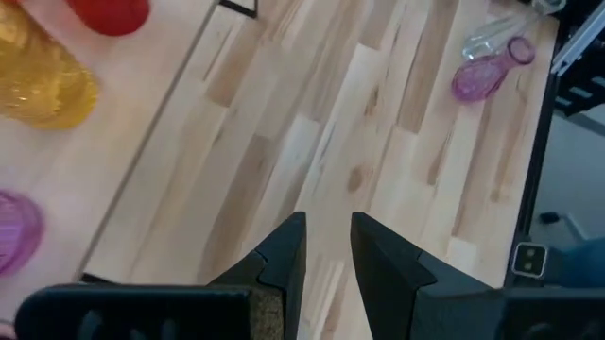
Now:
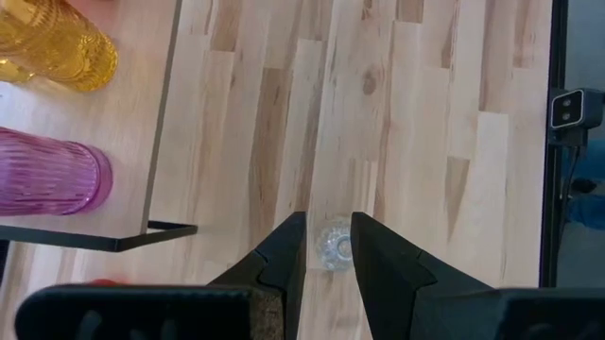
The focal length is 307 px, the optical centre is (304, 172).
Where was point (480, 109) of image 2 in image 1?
[453, 234]
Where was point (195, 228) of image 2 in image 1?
hidden
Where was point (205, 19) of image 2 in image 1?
[209, 65]
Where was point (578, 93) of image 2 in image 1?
[541, 249]
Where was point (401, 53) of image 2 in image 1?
[392, 158]
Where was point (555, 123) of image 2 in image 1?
[516, 267]
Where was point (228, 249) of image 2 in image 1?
hidden
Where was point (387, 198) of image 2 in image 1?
[343, 303]
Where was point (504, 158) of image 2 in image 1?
hidden
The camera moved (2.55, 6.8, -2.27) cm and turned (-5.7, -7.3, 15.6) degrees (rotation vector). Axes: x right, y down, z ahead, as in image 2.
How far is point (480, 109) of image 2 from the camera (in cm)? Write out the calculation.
Match in image 1: (453, 234)
Lens distortion: small
Corrected for the turn = (453, 234) rotated by (5.7, 7.3, -15.6) degrees = (511, 156)
Shift in y = 156 - 109 = 47 px
Pixels from centre = 156 - 172 = -16 px
Depth = (focal length * move down - pixels from centre * move ahead) / shift = (307 * 6.8 - (-16) * (-2.27)) / 47 = (2087.6 - 36.32) / 47 = 2051.28 / 47 = 43.6 cm
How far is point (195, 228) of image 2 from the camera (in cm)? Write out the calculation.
Match in image 1: hidden, so can't triangulate
Depth by eye ≈ 40.9 cm
